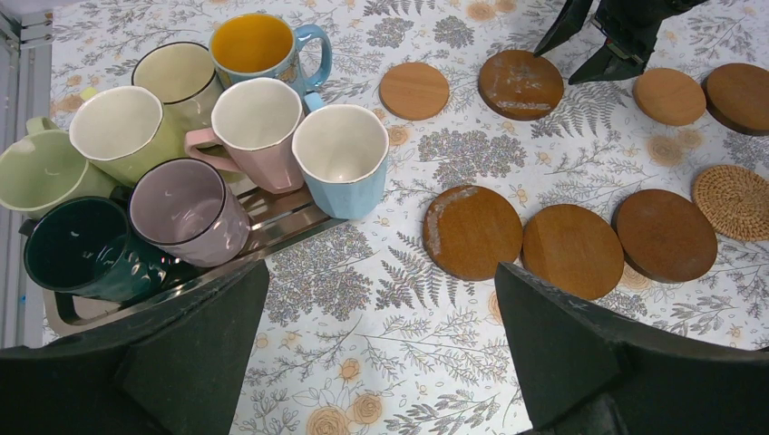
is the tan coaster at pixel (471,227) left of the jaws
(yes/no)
No
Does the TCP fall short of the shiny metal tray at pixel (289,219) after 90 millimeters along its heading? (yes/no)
Yes
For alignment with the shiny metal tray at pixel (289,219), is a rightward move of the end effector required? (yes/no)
No
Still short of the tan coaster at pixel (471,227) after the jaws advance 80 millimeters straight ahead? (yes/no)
Yes
